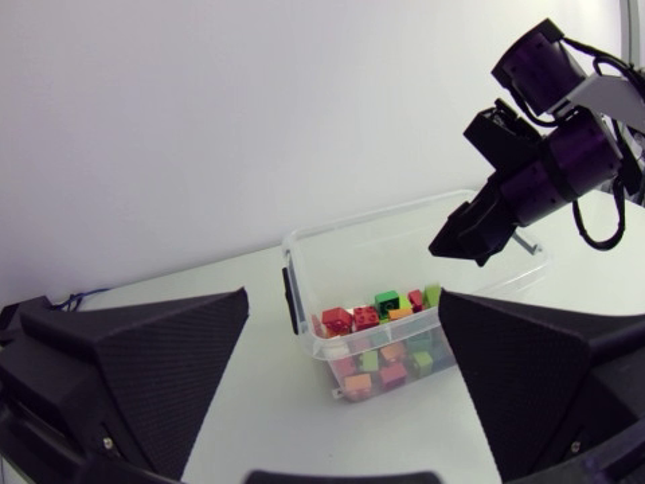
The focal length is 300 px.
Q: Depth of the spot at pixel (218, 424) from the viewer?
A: ~34.8 cm.
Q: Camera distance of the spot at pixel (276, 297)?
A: ~54.4 cm.
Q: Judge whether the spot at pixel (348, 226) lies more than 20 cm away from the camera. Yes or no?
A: Yes.
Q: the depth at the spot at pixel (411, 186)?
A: ~70.1 cm.
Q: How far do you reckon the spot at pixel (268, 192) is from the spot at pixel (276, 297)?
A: ~21.7 cm.
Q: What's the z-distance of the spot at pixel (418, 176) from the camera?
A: ~69.3 cm.
